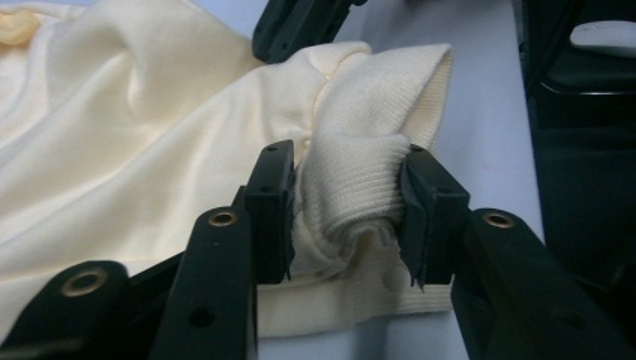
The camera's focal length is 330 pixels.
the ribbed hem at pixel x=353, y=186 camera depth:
83 mm
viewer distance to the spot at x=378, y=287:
104 mm
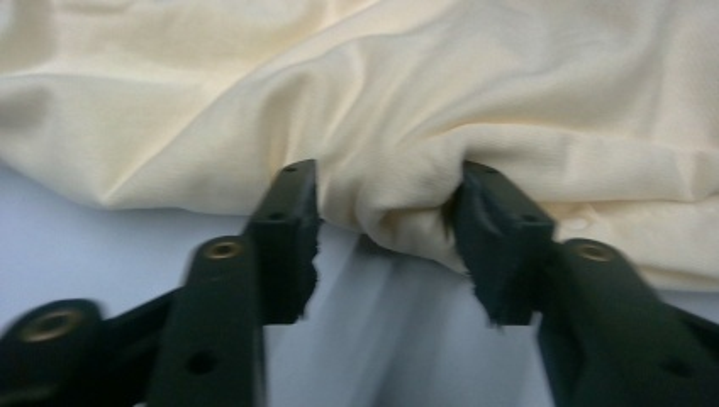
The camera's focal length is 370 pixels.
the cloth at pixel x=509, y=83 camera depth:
97 mm
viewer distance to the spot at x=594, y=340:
55 mm
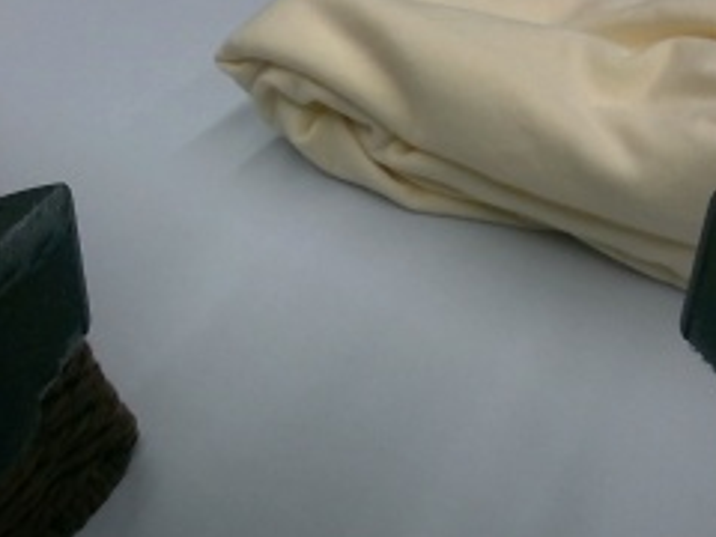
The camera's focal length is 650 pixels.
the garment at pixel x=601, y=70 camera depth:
171 mm
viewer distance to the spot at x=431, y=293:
185 mm
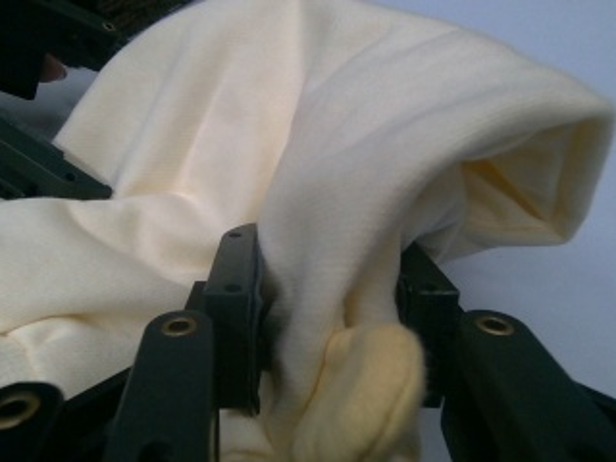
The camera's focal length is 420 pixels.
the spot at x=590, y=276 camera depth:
132 mm
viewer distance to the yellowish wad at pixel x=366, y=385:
63 mm
